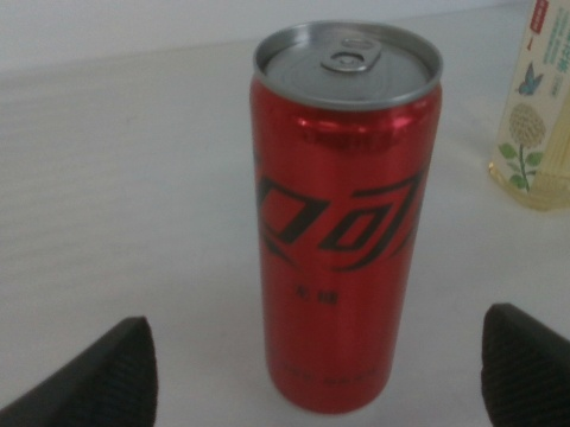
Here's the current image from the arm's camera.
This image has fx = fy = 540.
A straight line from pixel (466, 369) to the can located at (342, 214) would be five inches long.
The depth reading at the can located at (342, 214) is six inches.
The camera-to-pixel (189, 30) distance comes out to twenty-one inches.
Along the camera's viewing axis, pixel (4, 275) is twelve inches out.
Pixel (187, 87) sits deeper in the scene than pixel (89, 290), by eight inches.
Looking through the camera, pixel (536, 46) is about eleven inches away.
